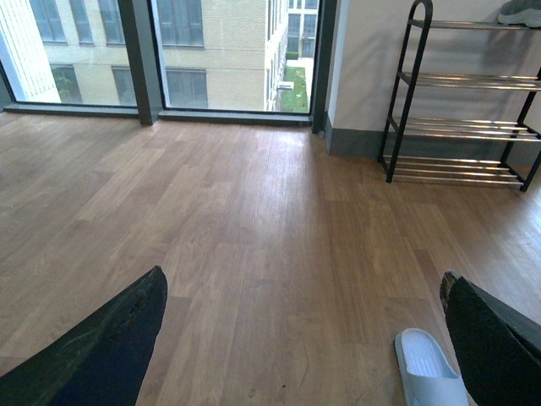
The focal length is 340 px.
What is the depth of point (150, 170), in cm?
125.0
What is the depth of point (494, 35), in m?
1.14
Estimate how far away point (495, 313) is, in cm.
7.8
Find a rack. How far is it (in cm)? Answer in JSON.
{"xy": [465, 171], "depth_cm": 131.3}
